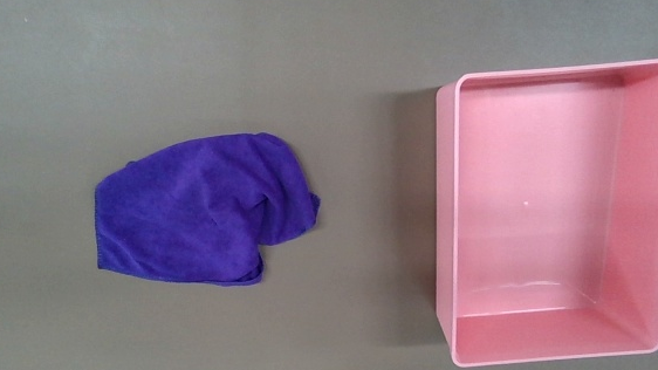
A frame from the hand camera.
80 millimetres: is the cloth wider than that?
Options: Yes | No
Yes
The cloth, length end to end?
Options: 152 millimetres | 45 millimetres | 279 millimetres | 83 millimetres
279 millimetres
